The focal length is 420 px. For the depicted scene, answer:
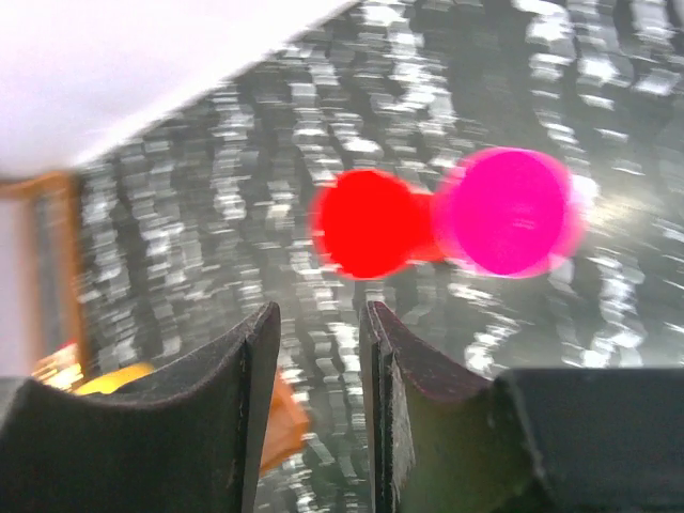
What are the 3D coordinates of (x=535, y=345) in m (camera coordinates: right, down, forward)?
(0.191, 0.084, 0.413)

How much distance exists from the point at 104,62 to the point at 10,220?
53.0 centimetres

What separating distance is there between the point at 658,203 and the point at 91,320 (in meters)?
0.863

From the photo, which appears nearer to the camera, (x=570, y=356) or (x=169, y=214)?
(x=570, y=356)

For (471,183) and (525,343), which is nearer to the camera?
(471,183)

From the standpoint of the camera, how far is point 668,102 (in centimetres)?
35.7

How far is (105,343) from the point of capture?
29.65 inches

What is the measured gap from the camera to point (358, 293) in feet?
1.658

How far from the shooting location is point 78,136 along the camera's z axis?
0.696 metres

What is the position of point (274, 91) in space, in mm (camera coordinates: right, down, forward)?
(-91, -224, 556)

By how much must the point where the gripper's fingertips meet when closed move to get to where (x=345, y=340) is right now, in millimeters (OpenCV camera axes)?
(12, 81, 366)

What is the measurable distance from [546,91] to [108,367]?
31.30 inches

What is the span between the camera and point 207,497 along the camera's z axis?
7.3 cm

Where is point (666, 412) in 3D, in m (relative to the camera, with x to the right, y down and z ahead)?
(0.026, 0.012, 0.033)

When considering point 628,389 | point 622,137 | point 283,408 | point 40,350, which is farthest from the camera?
point 40,350

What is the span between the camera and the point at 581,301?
39.3 cm

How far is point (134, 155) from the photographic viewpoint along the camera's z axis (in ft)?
2.293

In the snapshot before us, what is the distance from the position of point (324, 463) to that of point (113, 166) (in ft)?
1.961

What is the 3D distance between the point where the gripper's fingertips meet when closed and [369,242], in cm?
18.4

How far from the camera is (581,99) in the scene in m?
0.387

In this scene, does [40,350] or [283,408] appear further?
[40,350]

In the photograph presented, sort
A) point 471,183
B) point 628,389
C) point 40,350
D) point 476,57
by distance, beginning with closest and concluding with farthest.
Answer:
point 628,389, point 471,183, point 476,57, point 40,350

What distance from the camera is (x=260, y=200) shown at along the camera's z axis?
0.573m

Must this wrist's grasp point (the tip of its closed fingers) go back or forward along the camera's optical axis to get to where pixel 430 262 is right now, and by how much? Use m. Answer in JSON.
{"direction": "forward", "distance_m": 0.312}

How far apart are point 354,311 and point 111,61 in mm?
455

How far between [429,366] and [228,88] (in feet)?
1.978

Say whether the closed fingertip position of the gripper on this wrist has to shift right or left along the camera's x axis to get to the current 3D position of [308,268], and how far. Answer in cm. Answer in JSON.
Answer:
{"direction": "left", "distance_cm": 3.6}
